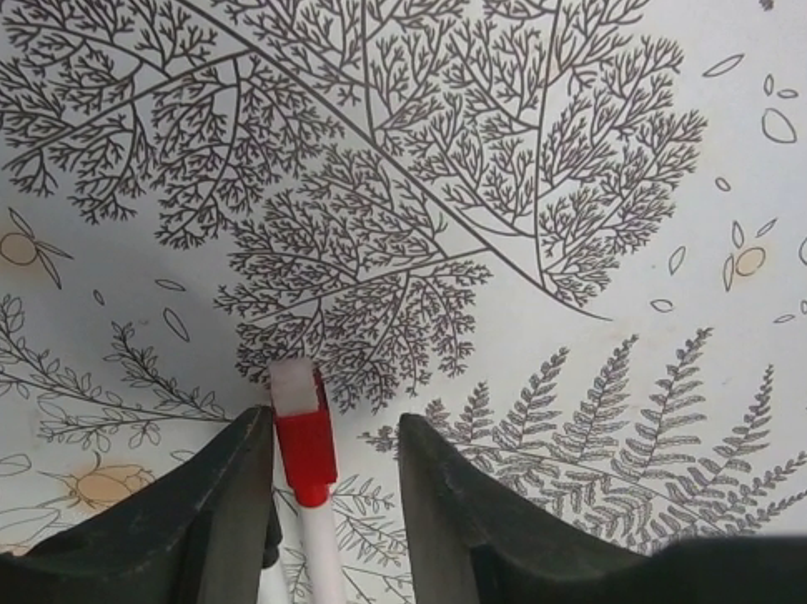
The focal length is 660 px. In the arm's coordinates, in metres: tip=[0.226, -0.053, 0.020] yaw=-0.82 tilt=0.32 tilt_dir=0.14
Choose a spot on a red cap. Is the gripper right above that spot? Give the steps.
Red cap: at (306, 435)
Where the gripper would land: (333, 427)
Gap right in the image: about -0.006 m
Gap up in the image: about 0.002 m
Image right, in the arm's axes = (cos(yaw), sin(yaw)) = (cos(-0.82), sin(-0.82)) = (0.682, -0.731)
Image up, in the arm's axes = (-sin(yaw), cos(yaw)) = (0.731, 0.682)
Move = gap right * image right + gap up * image up = -0.006 * (0.682, -0.731) + 0.002 * (0.731, 0.682) = (-0.003, 0.006) m
Target = tip + move = (0.226, -0.053) + (-0.003, 0.006) = (0.223, -0.047) m
Distance to move = sqrt((-0.003)^2 + 0.006^2) = 0.007 m
Lined up (within 0.02 m)? 0.007 < 0.02, so yes
